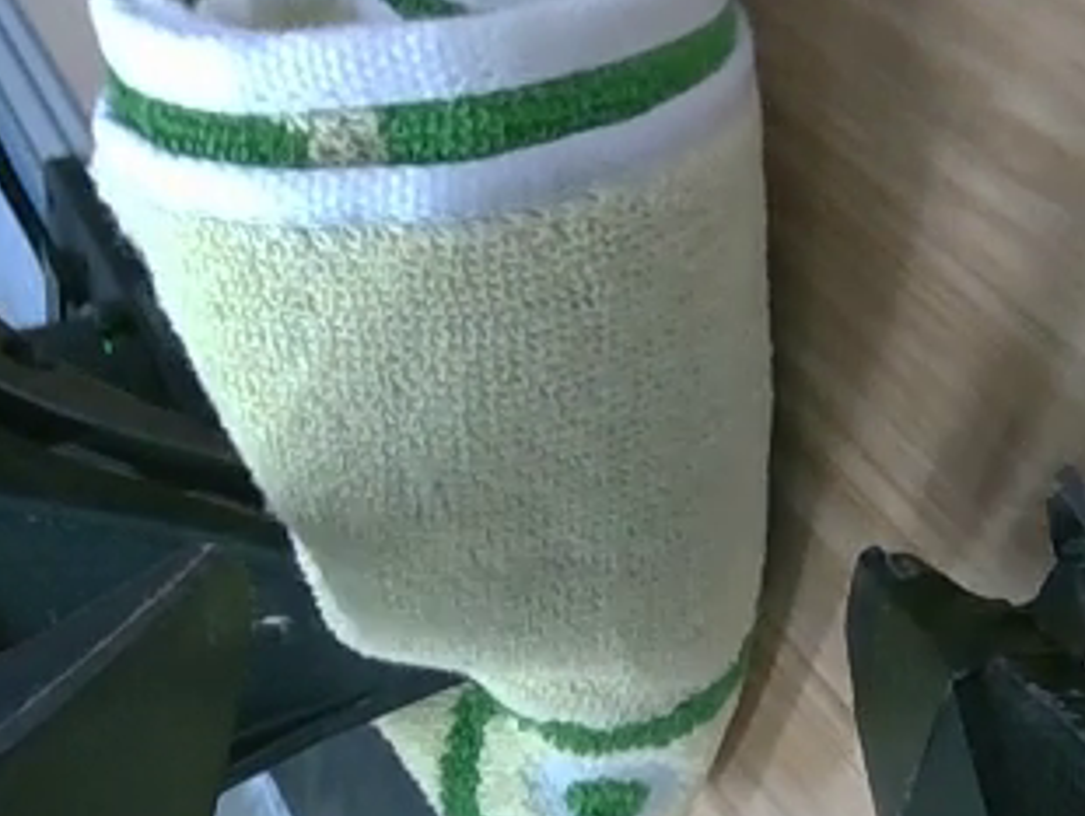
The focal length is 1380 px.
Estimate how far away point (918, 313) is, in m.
0.151
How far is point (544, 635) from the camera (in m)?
0.157
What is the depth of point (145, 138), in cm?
13.3
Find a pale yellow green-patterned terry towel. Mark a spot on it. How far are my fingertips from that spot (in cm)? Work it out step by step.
Where the fingertips would meet: at (539, 591), depth ≈ 14.9 cm
Pale yellow green-patterned terry towel: at (432, 180), depth ≈ 12.5 cm
Ahead = object depth − fingertip depth = 12.5 − 14.9 = -2.4 cm
Right of the fingertips ≈ -0.9 cm
Down from the fingertips ≈ -4.0 cm
Distance = √(ahead² + right² + down²) = √((-2.4)² + (-0.9)² + (-4.0)²) = 4.8 cm
